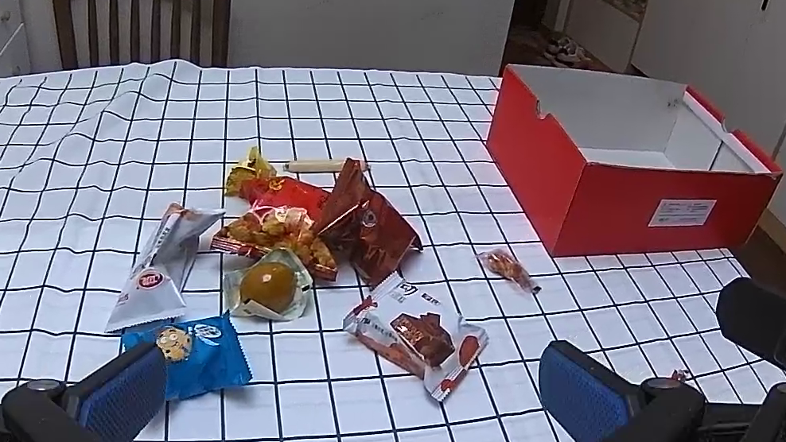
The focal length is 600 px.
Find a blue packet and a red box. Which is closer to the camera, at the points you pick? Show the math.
Blue packet: pixel (203, 354), depth ≈ 37.9 cm
Red box: pixel (579, 164), depth ≈ 50.2 cm
Compare the depths: 37.9 < 50.2
Answer: blue packet
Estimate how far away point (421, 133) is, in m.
0.724
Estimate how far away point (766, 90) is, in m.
1.904
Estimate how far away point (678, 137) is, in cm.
72.5
